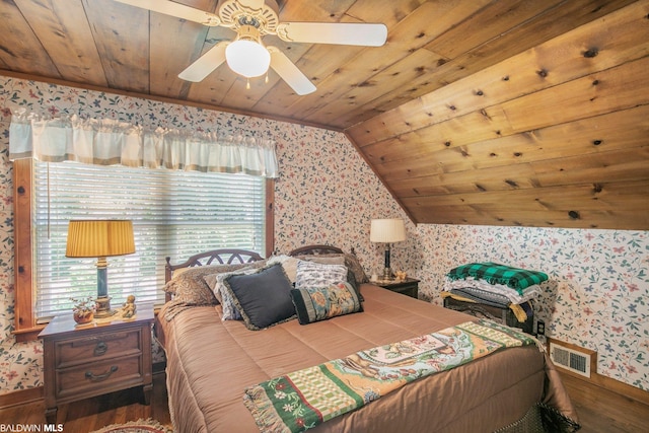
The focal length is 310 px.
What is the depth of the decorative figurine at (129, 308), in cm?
221.1
